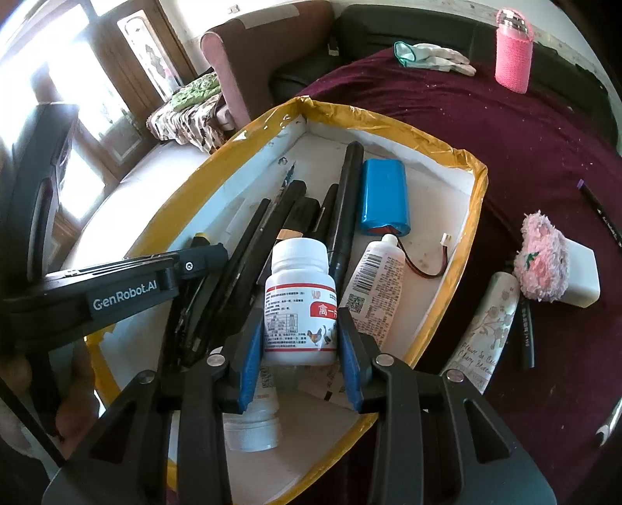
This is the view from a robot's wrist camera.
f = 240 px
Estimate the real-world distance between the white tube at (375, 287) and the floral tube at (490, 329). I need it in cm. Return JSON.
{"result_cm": 7.7}
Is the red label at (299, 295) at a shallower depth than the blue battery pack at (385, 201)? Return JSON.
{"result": true}
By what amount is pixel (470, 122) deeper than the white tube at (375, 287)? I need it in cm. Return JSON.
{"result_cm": 7.6}
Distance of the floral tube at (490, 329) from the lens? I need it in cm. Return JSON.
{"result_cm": 10.0}
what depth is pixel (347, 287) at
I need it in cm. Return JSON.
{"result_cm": 13.3}
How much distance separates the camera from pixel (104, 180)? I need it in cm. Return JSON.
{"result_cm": 196.3}
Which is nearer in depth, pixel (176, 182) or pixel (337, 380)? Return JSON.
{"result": "pixel (337, 380)"}
